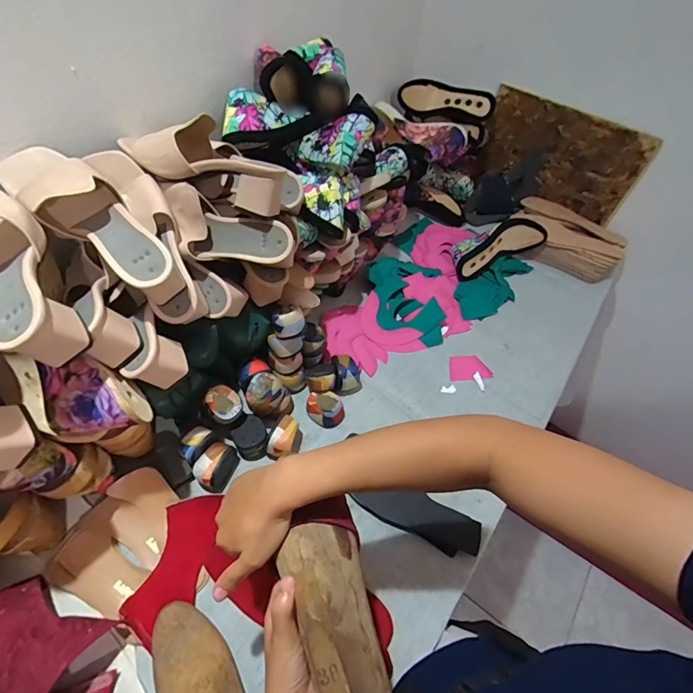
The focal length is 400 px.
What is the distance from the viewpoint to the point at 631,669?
23.1cm

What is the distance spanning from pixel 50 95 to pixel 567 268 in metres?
1.001

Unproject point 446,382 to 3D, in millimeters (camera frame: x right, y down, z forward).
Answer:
(182, 66, 729)

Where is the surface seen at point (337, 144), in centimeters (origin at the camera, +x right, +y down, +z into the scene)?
(-1.5, -33.1, 65.7)

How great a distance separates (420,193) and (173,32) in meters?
0.618

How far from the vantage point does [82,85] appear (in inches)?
19.28

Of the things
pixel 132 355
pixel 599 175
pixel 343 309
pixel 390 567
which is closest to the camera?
pixel 132 355

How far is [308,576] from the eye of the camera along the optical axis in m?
0.327

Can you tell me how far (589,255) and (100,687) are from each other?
1137mm

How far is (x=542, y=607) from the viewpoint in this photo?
3.766 feet

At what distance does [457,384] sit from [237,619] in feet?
1.610

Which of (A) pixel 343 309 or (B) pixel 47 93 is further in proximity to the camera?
(A) pixel 343 309

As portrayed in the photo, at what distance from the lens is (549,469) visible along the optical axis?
295 mm

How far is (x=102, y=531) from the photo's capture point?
1.751 ft

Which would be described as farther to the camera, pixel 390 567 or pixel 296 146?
pixel 296 146

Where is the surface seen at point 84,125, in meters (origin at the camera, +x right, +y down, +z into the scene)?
(-0.333, -0.281, 0.511)

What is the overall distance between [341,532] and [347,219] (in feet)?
1.640

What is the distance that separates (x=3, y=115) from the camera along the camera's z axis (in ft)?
1.469

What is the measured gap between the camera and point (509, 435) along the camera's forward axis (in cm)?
34.0

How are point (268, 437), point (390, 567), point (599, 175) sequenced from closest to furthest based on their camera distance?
point (390, 567) < point (268, 437) < point (599, 175)

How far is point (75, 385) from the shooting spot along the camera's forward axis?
434mm

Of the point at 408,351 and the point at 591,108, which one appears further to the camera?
the point at 591,108

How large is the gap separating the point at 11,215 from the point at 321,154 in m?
0.448
